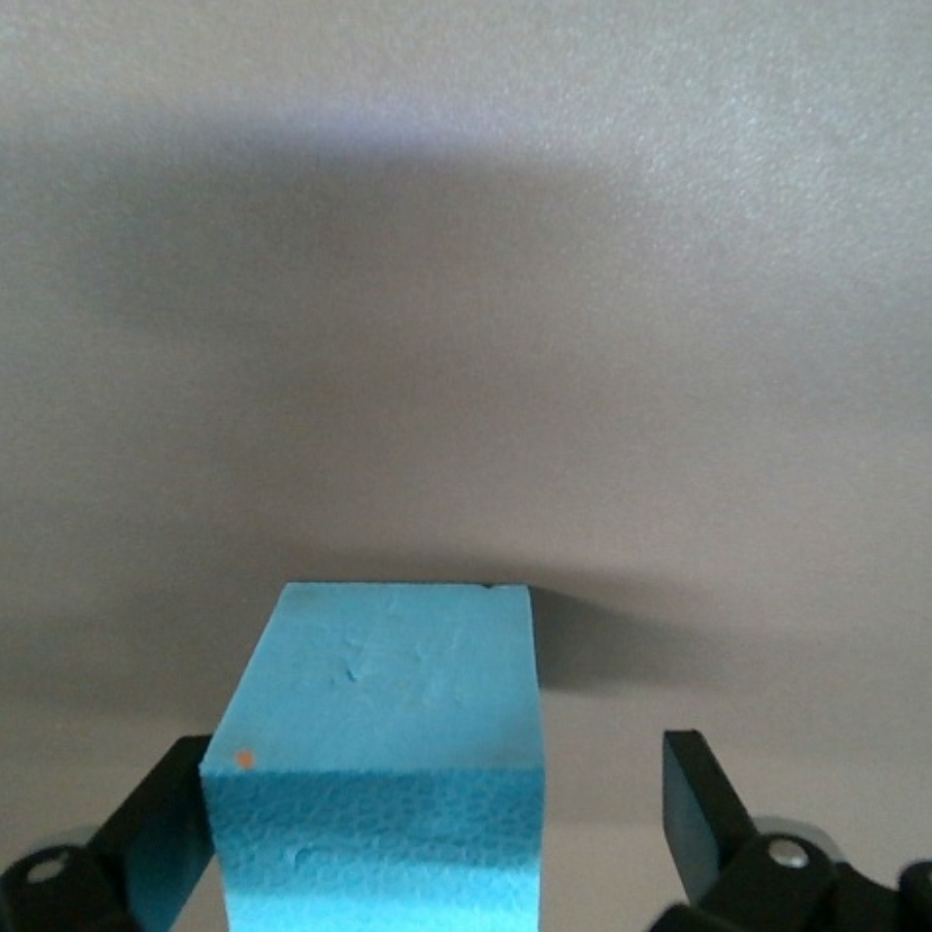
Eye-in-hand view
**Question:** fingertips—the sky blue block distance? In cm, please. Tell me briefly.
**Answer:** Distance is 4.6 centimeters.

